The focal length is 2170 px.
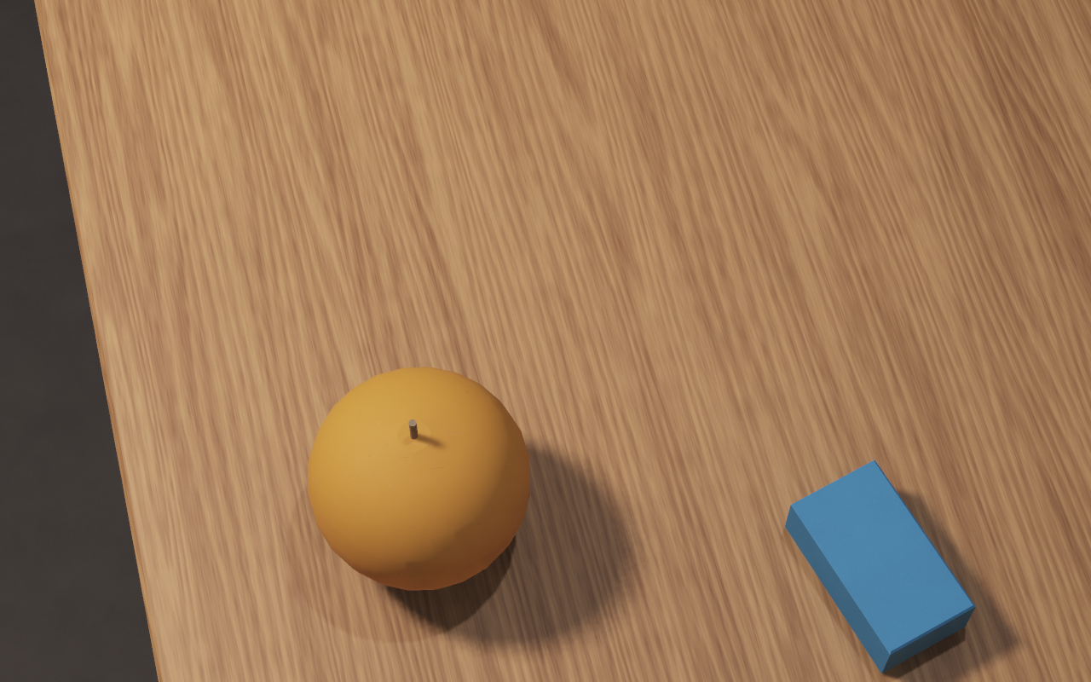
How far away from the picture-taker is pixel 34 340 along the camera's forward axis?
5.024 feet

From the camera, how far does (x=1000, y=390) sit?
2.572ft

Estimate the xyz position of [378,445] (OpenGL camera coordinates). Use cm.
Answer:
(-5.4, -3.4, -69.9)

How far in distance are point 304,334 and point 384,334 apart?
29mm

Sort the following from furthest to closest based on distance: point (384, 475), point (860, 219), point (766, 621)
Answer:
1. point (860, 219)
2. point (766, 621)
3. point (384, 475)

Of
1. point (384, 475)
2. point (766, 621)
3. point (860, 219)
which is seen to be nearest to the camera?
point (384, 475)

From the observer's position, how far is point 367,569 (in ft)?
2.338

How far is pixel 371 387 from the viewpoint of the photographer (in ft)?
2.352

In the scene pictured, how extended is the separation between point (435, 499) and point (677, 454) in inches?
4.45

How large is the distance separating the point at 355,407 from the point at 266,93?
0.181 metres

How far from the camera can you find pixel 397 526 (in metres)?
0.696

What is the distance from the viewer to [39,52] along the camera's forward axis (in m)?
1.641

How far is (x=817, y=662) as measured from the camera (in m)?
0.737

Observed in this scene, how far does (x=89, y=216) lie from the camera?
2.675 ft

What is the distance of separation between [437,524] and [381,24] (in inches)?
9.63

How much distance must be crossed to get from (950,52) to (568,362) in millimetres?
202

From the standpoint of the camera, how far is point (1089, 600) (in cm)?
74.8

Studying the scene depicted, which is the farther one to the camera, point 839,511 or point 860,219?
point 860,219

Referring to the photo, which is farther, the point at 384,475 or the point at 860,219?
the point at 860,219

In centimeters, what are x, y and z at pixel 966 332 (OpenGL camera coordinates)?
(15.4, 0.3, -79.4)

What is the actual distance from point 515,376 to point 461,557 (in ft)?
0.328

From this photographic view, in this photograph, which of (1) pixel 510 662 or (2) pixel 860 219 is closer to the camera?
(1) pixel 510 662

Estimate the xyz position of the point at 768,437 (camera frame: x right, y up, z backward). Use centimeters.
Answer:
(8.0, -3.5, -77.5)
